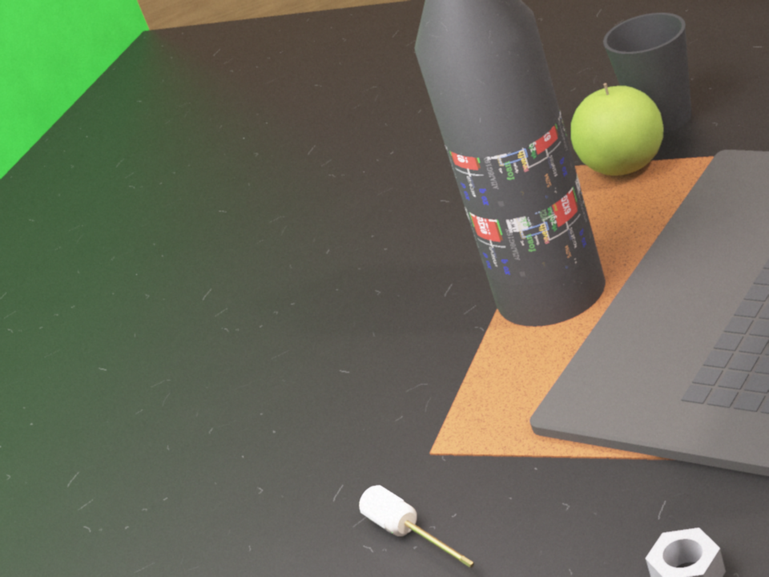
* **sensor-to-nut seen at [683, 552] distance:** 94 cm
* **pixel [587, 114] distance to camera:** 130 cm
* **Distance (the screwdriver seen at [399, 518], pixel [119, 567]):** 22 cm
